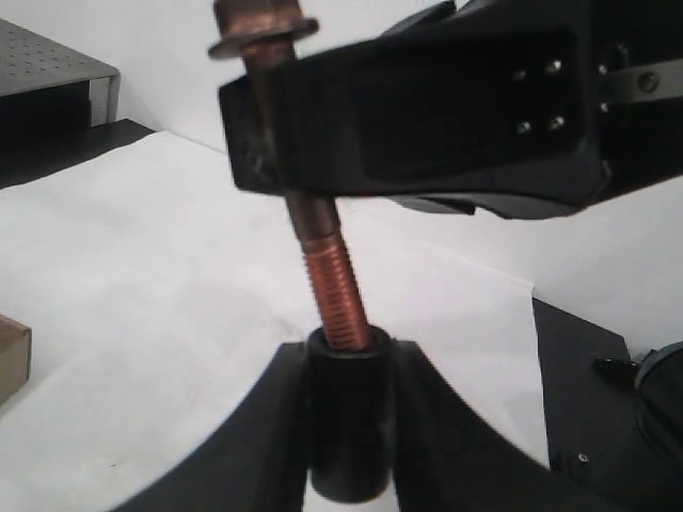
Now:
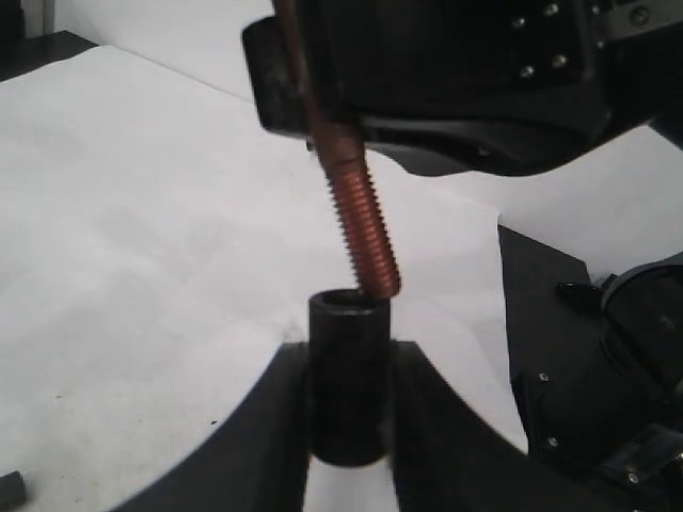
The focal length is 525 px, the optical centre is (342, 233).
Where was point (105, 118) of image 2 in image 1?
[159, 199]
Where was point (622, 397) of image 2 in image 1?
[662, 479]
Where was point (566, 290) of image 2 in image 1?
[604, 366]
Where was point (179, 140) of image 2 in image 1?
[225, 217]
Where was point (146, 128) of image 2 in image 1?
[196, 207]
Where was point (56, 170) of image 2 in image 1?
[114, 247]
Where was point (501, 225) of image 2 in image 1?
[535, 298]
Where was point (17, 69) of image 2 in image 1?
[83, 155]
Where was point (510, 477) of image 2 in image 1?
on the gripper
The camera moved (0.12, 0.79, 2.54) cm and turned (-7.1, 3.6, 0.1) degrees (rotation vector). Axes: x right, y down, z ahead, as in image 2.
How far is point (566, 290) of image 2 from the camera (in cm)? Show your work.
Same point in image 1: (604, 366)
Lens distortion: small
Corrected for the turn = (604, 366) rotated by (7.1, -3.6, -0.1) degrees = (559, 295)
Disparity in x = 559 - 566 = -7 px, too small to triangulate
Estimated depth: about 60.1 cm
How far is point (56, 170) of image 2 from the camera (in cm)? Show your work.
Same point in image 1: (114, 247)
Lens distortion: small
Corrected for the turn = (114, 247) rotated by (7.1, -3.6, -0.1) degrees = (72, 182)
Disparity in x = 72 - 56 = 16 px
Pixels from centre = 72 - 342 = -270 px
Depth = (focal length * move right - pixels from centre * move ahead) / disparity = (525 * 0.12 - (-270) * 2.54) / 16 = (63 - (-685.8)) / 16 = 748.8 / 16 = 46.8 cm
